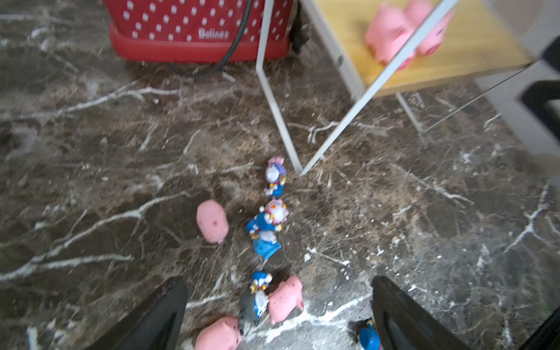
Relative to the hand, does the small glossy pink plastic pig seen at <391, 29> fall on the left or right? Right.
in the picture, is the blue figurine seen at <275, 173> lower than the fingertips No.
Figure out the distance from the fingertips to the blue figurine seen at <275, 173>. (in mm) 175mm.
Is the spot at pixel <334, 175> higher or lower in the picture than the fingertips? Higher.
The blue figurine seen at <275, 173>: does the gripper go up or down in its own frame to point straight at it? Down.
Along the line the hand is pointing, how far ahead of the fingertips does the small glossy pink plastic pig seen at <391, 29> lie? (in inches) 4.9in.
